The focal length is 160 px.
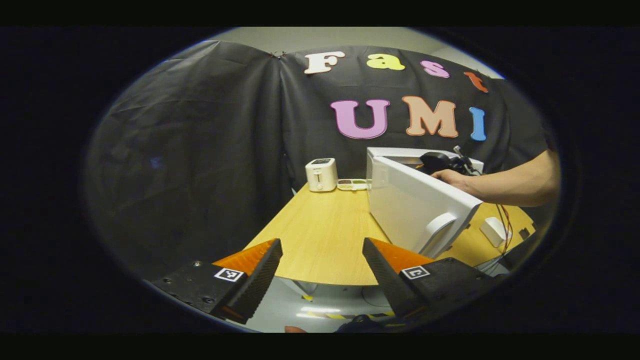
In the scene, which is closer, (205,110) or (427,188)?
(427,188)

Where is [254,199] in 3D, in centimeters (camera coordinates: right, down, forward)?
(-30.7, 8.4, 69.4)

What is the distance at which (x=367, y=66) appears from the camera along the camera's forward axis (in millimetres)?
609

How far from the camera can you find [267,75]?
0.674 m

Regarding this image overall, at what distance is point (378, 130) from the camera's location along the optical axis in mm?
759

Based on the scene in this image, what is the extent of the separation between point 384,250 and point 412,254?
2.4cm

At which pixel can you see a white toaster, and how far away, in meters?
(320, 174), 0.689 meters

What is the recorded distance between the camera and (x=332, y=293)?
73.4cm

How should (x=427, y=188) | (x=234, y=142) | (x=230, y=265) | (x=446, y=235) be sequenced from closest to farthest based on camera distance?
(x=230, y=265) < (x=446, y=235) < (x=427, y=188) < (x=234, y=142)

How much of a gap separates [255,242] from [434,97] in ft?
3.666

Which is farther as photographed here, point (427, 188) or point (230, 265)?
point (427, 188)

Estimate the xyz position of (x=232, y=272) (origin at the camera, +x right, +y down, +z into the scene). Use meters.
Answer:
(-0.049, 0.057, 0.066)

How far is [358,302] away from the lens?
2.113ft

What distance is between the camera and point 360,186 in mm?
790

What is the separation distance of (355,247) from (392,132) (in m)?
0.681

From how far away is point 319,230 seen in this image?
46.6 cm

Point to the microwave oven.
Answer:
[399, 156]

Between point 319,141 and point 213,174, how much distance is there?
0.577 m

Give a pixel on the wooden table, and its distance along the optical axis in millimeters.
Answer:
(320, 235), 439 millimeters

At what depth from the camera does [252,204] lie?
686 millimetres
